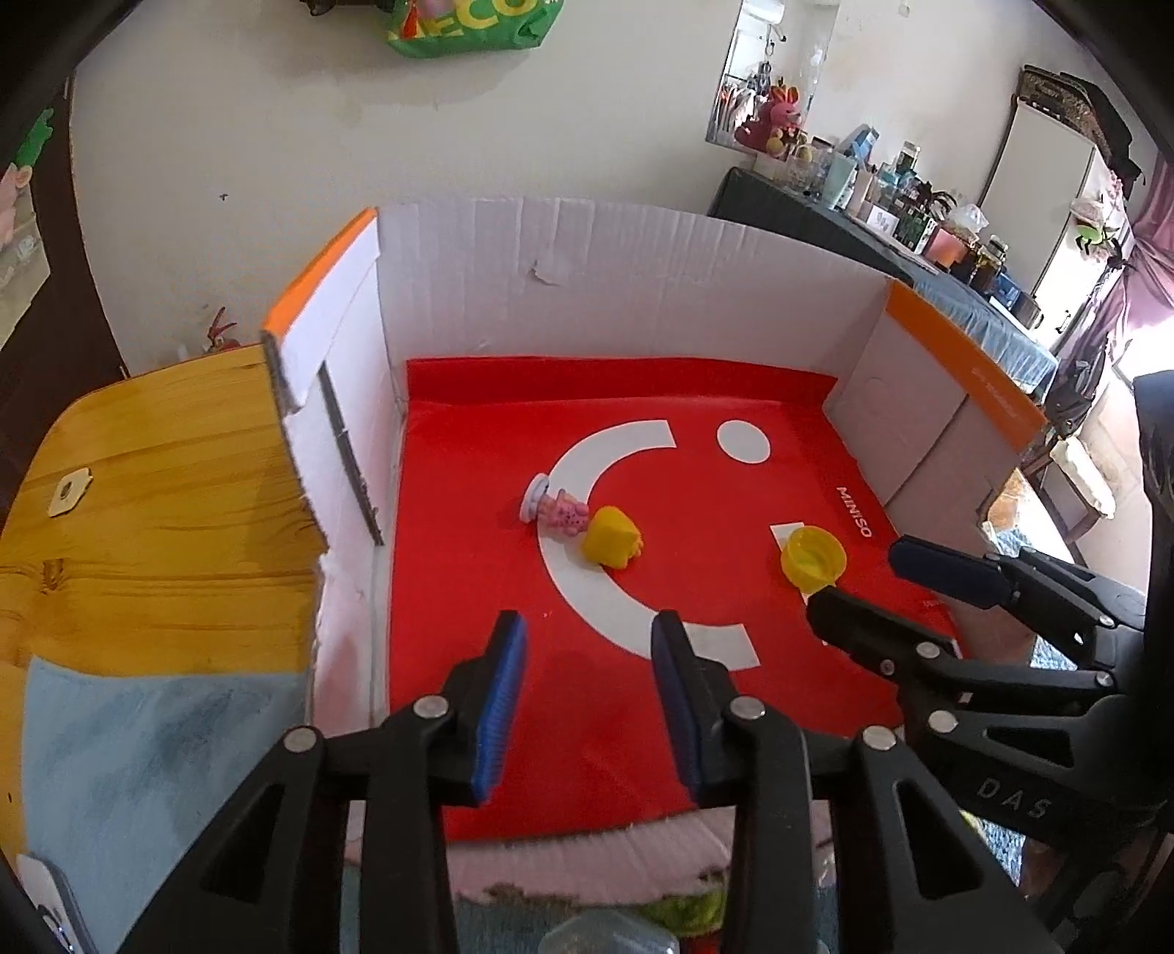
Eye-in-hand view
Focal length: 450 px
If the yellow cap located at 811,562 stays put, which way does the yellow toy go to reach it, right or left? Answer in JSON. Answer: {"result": "right"}
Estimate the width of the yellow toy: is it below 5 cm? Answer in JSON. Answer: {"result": true}
